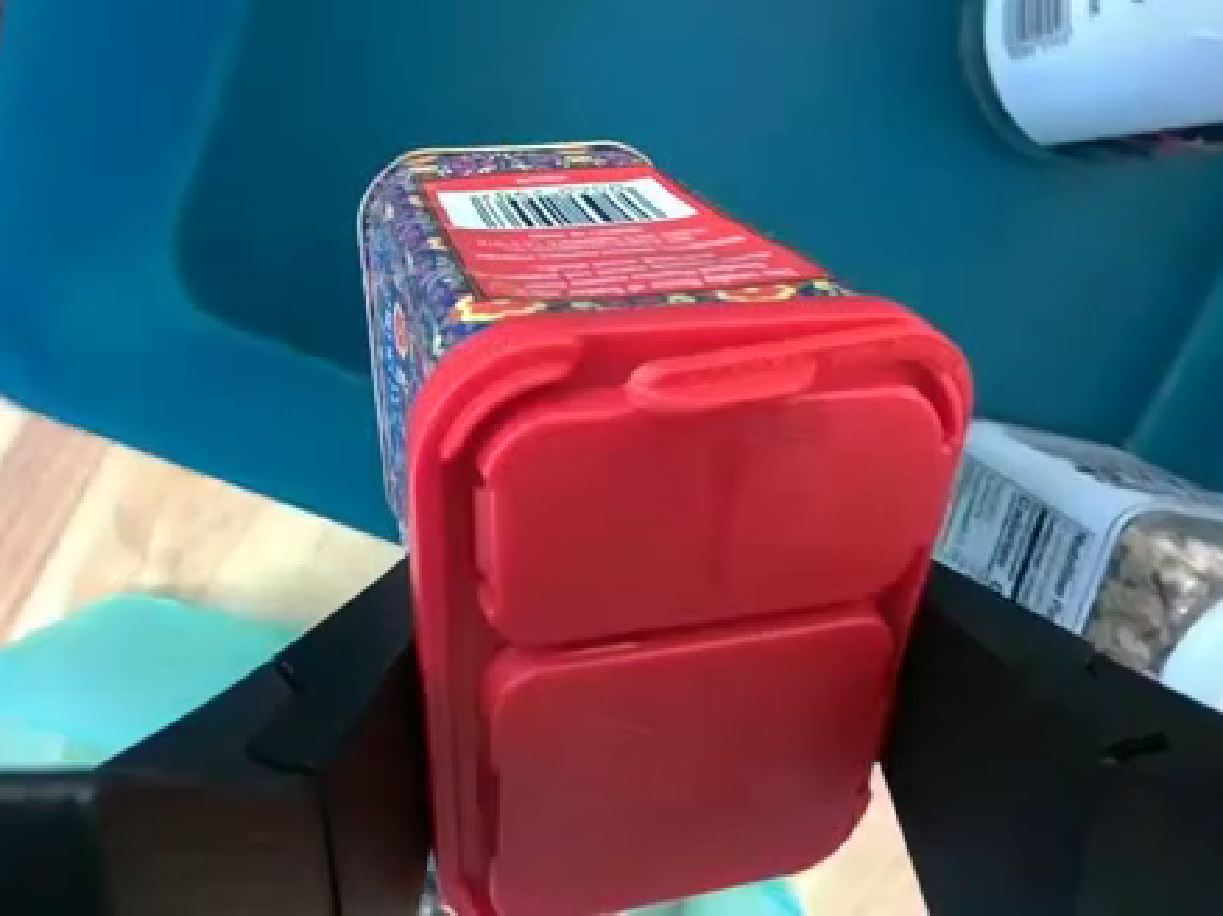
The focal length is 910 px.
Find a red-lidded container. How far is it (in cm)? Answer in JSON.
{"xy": [677, 417], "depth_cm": 6.2}
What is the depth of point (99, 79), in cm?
15.7
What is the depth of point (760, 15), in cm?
19.9
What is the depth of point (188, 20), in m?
0.182
